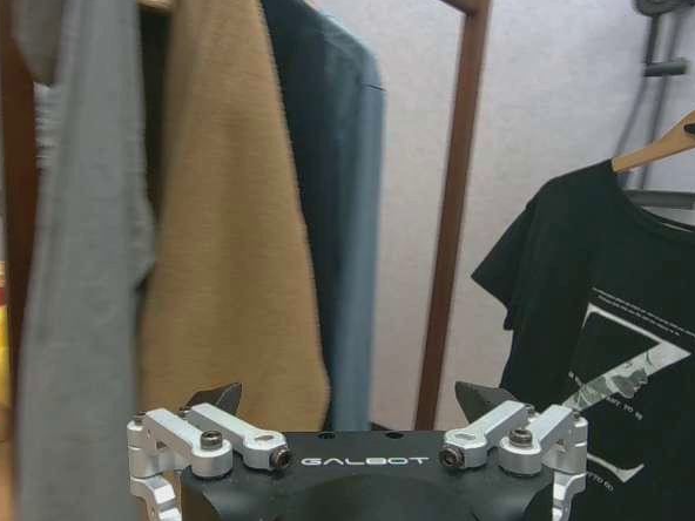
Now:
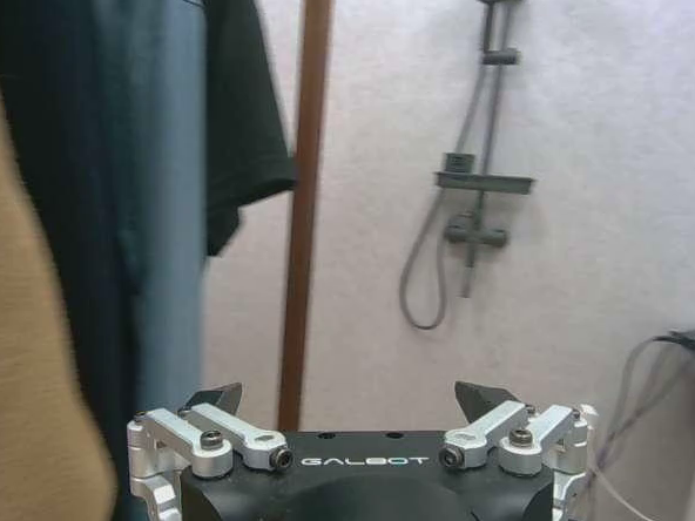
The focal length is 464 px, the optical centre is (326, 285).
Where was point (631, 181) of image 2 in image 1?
out of view
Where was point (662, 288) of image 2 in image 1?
out of view
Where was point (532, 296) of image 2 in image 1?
out of view
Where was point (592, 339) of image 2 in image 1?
out of view
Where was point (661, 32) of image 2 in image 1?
out of view
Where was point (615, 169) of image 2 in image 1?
out of view
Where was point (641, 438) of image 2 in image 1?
out of view
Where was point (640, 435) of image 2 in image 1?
out of view
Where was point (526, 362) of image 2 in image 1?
out of view
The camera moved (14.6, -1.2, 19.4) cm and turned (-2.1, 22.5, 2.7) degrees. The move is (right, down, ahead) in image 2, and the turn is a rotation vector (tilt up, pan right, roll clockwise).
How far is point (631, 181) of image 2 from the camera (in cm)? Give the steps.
In image 1: out of view, so can't triangulate
Depth ≈ 130.7 cm
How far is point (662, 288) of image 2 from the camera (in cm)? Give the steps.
In image 1: out of view, so can't triangulate
Depth ≈ 131.7 cm
